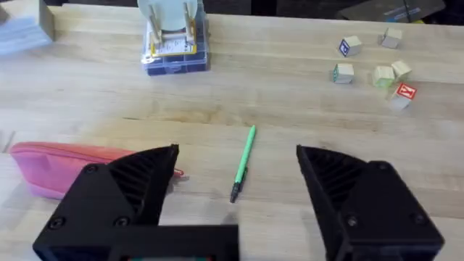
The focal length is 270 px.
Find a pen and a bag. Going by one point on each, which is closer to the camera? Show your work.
Pen: pixel (243, 163), depth ~ 45.5 cm
Bag: pixel (66, 163), depth ~ 37.8 cm
Depths: 37.8 < 45.5
Closer to the camera: bag
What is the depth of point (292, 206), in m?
0.426
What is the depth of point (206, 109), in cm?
52.1
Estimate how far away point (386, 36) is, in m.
0.580
